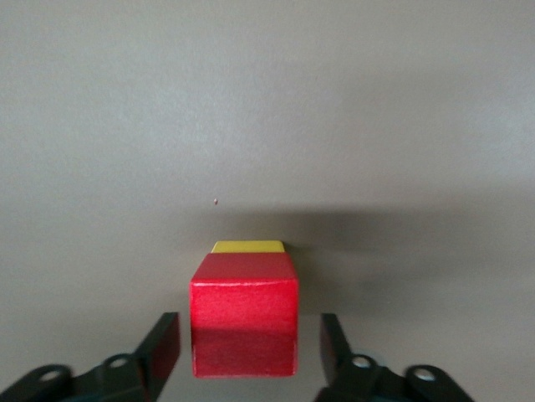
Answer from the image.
Shift the hand to face the red block: how much over and up or down? Roughly is fine. Shift 0 centimeters left and 3 centimeters up.
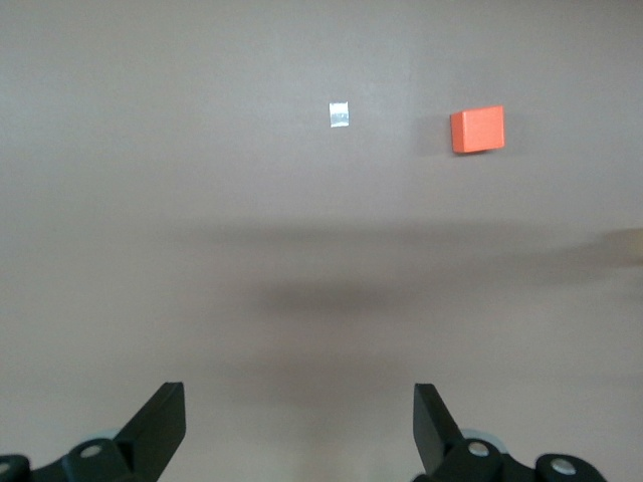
Shift the hand to face the orange cube: how much over and up or down? Roughly is fine. Shift 20 centimeters right and 18 centimeters up.
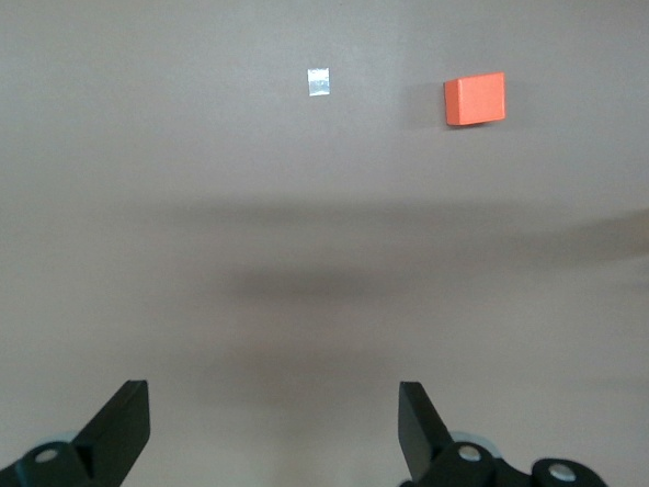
Shift the hand to face the small white tag: how much over and up or down? Roughly is fine. Shift 3 centimeters right and 21 centimeters up.
